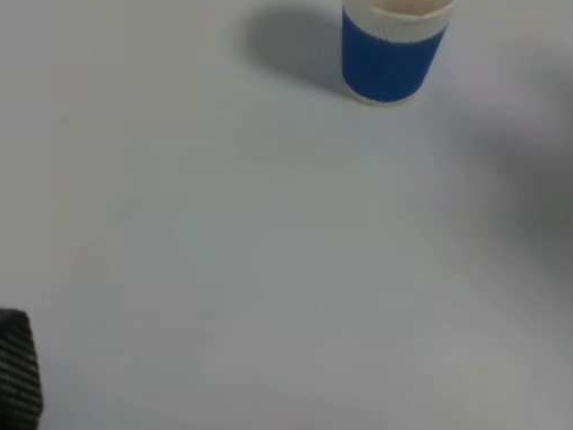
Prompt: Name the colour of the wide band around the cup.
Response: Dark blue

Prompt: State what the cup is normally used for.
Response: It is normally used for holding a drink.

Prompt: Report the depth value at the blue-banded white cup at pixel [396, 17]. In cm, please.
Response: 34.8 cm

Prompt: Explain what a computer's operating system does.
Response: It manages the computer's hardware and lets other programs run on it.

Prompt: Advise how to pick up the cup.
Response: Grip it gently around its sides and keep it upright, so that it isn't crushed and nothing inside spills.

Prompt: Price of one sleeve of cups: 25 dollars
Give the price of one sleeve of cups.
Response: 25 dollars

